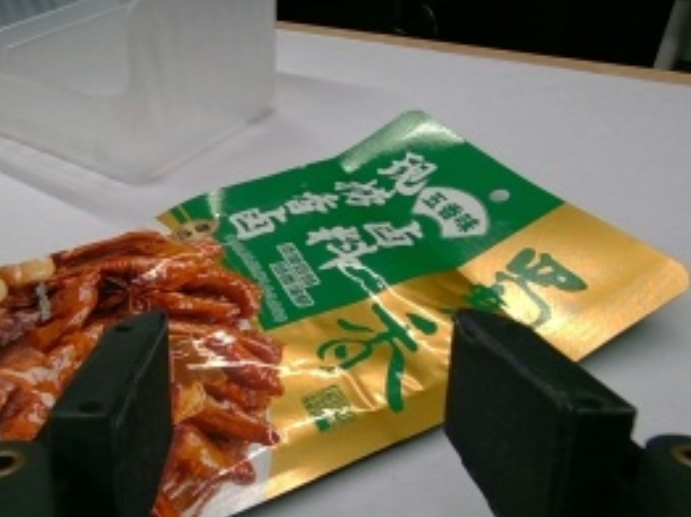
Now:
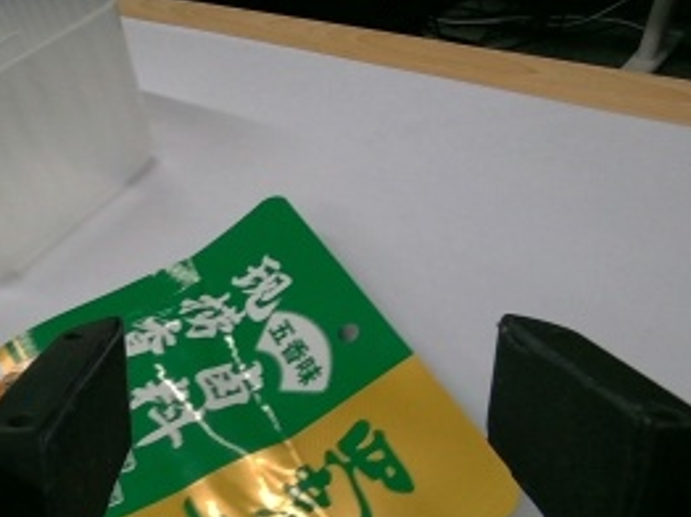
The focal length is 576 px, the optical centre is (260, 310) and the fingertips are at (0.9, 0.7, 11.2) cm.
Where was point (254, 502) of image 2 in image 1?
[436, 307]
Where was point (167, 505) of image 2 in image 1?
[357, 307]
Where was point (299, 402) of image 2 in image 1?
[462, 243]
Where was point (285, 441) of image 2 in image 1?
[455, 268]
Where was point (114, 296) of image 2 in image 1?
[267, 180]
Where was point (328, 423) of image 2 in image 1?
[494, 254]
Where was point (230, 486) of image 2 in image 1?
[411, 296]
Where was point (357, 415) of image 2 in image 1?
[521, 246]
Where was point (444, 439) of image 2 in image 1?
[609, 252]
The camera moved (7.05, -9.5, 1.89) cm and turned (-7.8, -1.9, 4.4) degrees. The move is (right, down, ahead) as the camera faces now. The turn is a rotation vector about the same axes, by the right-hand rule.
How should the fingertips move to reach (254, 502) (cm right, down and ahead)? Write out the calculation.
Match in image 1: (436, 307)
Lens distortion: small
Without the rotation = (436, 307) rotated by (7.8, 1.9, -4.4) degrees = (456, 213)
Shift in y = 213 - 502 = -289 px
Pixels from centre = 213 - 310 = -97 px
Depth = (focal length * move down - pixels from centre * move ahead) / shift = (576 * (-9.5) - (-97) * 1.89) / (-289) = (-5472 - (-183.33)) / (-289) = -5288.67 / (-289) = 18.3 cm
Right of the camera = (x - centre x) * depth / focal length = (254 - 260) * 18.3 / 576 = -0.2 cm
Down from the camera = (y - centre y) * depth / focal length = (502 - 310) * 18.3 / 576 = 6.1 cm
Offset = (right, down, depth) - fingertips = (-0.2, 6.1, 18.3) - (0.9, 0.7, 11.2) = (-1.1, 5.4, 7.1) cm
Would closing now pinch that exact spot? no
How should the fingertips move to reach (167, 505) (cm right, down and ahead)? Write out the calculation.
Match in image 1: (357, 307)
Lens distortion: small
Without the rotation = (357, 307) rotated by (7.8, 1.9, -4.4) degrees = (374, 219)
Shift in y = 219 - 505 = -286 px
Pixels from centre = 219 - 310 = -91 px
Depth = (focal length * move down - pixels from centre * move ahead) / shift = (576 * (-9.5) - (-91) * 1.89) / (-286) = (-5472 - (-171.99)) / (-286) = -5300.01 / (-286) = 18.5 cm
Right of the camera = (x - centre x) * depth / focal length = (167 - 260) * 18.5 / 576 = -3.0 cm
Down from the camera = (y - centre y) * depth / focal length = (505 - 310) * 18.5 / 576 = 6.3 cm
Offset = (right, down, depth) - fingertips = (-3.0, 6.3, 18.5) - (0.9, 0.7, 11.2) = (-3.9, 5.6, 7.3) cm
Would closing now pinch that exact spot? no
